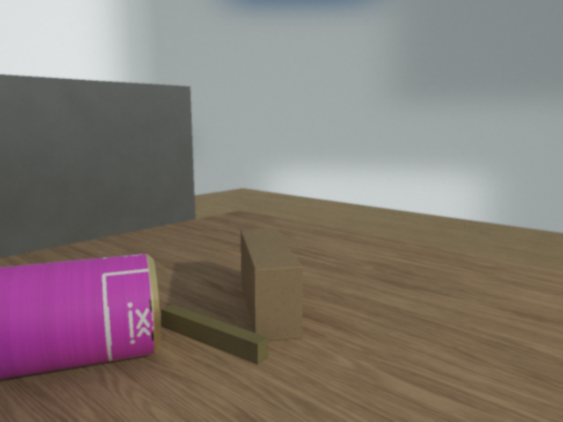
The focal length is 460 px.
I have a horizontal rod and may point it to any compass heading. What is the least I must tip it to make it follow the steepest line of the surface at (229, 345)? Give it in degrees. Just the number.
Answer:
90
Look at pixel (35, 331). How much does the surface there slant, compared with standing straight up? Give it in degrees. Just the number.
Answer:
10
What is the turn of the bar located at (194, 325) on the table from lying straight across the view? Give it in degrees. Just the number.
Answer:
36
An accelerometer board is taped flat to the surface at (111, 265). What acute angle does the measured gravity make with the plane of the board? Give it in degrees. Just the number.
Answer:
74
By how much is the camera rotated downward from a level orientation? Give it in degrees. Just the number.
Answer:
11
